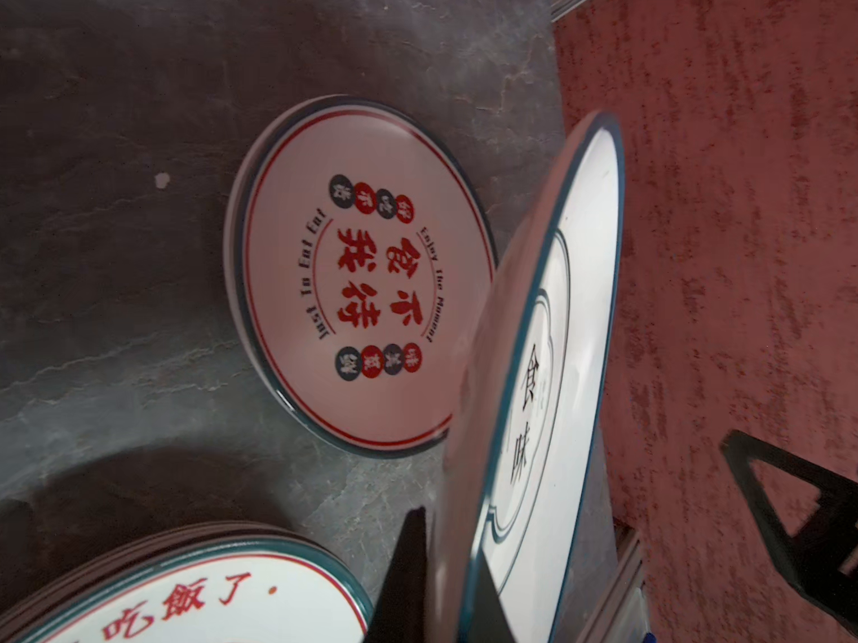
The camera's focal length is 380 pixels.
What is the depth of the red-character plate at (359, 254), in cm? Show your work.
Physical size ≈ 18.3 cm
Edge pixels: (307, 427), (397, 112)
Apparent size = √((397 - 307)² + (427 - 112)²) = 328 px
Distance = focal length × physical size / apparent size = 380 × 18.3 / 328 = 21.2 cm
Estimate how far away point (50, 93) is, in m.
0.15
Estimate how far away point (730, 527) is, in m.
0.49
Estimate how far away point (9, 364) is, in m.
0.14
